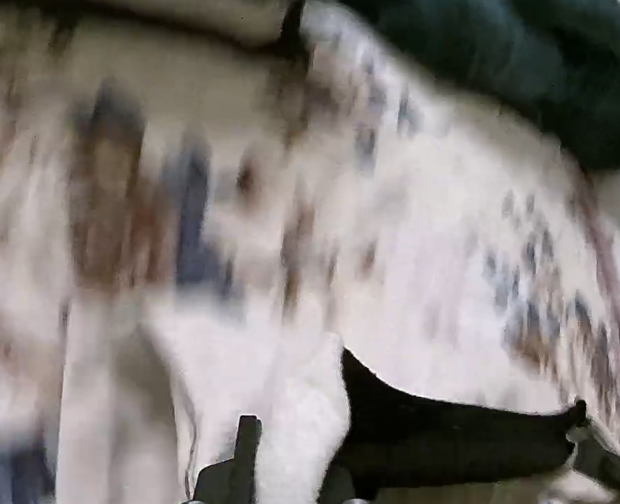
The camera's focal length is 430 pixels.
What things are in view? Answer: A blurry white patterned cloth, plain white fabric, a black piece, dark teal fabric and dark gripper parts.
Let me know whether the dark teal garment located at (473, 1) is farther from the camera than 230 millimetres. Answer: yes
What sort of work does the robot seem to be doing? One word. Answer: Laundry
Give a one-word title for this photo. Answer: Fabrics
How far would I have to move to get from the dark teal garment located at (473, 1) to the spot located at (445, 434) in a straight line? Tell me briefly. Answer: Somewhere around 506 millimetres.
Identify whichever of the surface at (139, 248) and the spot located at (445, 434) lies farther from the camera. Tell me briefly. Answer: Probably the surface at (139, 248).
